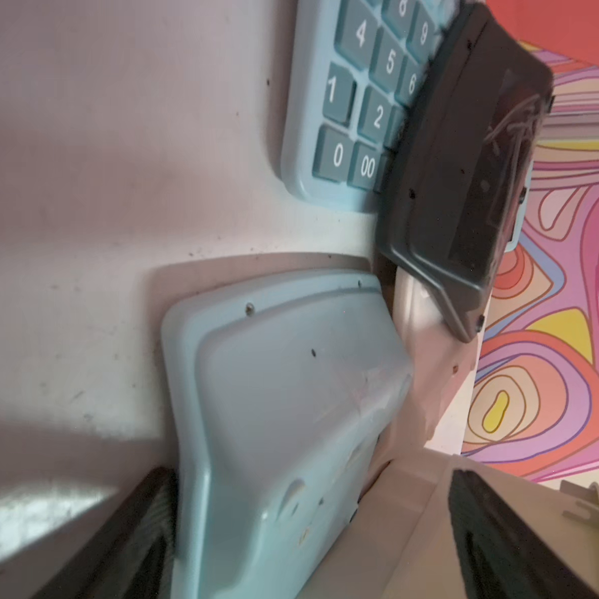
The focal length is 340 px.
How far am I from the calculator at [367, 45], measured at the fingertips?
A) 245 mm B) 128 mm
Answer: B
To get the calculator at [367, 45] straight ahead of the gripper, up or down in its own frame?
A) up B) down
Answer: A
